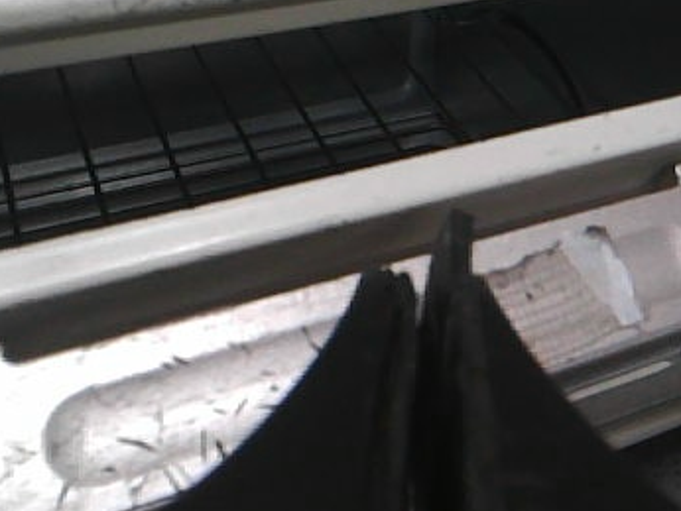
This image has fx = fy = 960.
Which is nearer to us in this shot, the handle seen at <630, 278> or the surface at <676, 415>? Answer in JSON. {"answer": "handle seen at <630, 278>"}
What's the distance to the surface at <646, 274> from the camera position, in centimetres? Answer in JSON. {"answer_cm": 18.8}
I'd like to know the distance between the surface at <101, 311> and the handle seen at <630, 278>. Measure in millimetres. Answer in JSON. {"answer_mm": 98}
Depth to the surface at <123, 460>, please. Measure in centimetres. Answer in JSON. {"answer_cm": 16.3}
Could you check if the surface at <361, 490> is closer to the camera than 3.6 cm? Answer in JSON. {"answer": false}
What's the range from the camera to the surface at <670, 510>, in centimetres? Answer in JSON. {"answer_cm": 7.3}
